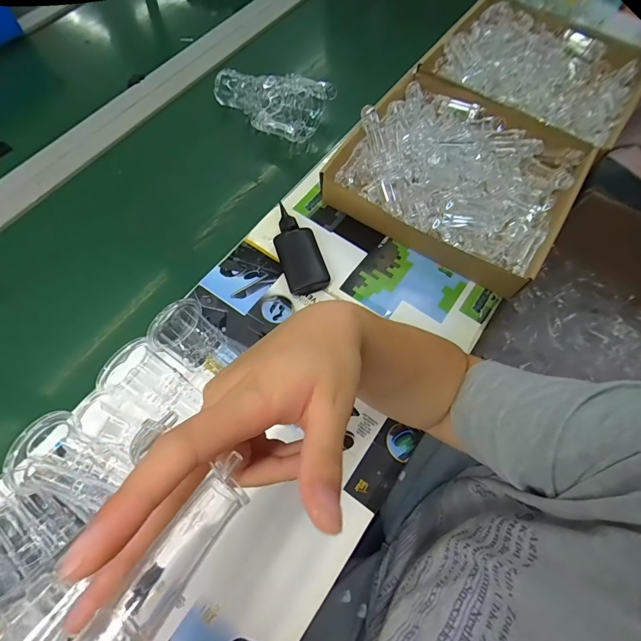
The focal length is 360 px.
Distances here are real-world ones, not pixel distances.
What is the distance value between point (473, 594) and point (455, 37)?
77.2 centimetres

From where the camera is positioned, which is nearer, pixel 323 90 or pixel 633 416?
pixel 633 416

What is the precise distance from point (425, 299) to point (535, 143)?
29.9cm

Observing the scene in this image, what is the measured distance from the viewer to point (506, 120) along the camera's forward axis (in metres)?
0.559

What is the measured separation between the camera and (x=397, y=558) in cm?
44.9

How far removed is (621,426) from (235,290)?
16.09 inches

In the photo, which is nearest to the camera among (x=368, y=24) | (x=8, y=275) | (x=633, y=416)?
(x=633, y=416)

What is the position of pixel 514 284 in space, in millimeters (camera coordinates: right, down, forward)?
(239, -44, 447)

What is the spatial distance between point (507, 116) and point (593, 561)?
603 millimetres

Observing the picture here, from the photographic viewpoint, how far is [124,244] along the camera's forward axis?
0.626 meters

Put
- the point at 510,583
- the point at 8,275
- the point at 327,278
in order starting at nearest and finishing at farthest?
the point at 510,583 → the point at 327,278 → the point at 8,275

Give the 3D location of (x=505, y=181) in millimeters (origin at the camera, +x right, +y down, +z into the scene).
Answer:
(249, -188, 490)

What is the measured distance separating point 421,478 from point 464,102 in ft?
1.962

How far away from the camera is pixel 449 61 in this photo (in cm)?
61.7

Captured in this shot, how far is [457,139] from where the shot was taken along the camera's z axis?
49.9 centimetres

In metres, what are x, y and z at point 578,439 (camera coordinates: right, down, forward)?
(0.169, 0.078, 0.238)

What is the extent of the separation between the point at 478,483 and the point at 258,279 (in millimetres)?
350

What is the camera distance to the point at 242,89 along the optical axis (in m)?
0.591

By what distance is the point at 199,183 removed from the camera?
65.3 cm

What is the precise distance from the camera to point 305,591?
1.152ft

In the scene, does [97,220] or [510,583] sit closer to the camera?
[510,583]

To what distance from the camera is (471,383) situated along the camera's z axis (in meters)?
0.324

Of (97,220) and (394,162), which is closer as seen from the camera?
(394,162)
